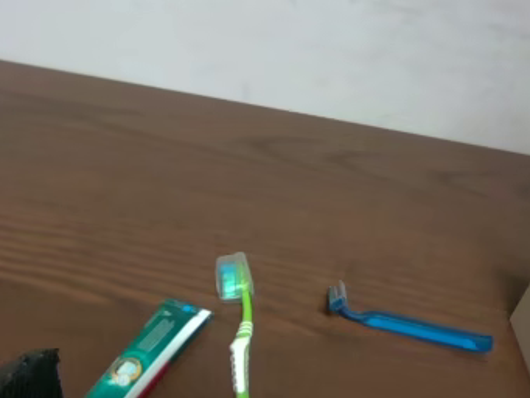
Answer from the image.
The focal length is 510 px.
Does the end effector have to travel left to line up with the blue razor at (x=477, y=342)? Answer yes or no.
No
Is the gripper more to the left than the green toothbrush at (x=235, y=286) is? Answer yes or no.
No
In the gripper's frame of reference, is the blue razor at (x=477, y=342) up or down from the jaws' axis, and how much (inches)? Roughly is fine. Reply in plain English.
In the gripper's frame, the vertical correction needed to align with the blue razor at (x=477, y=342) is 6 in down.
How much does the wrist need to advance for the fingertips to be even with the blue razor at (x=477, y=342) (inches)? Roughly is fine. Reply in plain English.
Projected onto the approach axis, the distance from the fingertips to the blue razor at (x=477, y=342) comes to 7 in.
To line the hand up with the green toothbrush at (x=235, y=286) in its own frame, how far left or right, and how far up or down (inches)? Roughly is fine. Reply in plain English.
In the end effector's frame, pointing the fingers straight at the green toothbrush at (x=235, y=286) calls for a shift of 1 in to the left and 5 in down.
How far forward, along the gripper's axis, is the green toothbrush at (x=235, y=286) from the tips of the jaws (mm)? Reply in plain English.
To be level with the green toothbrush at (x=235, y=286), the gripper must still advance 199 mm.
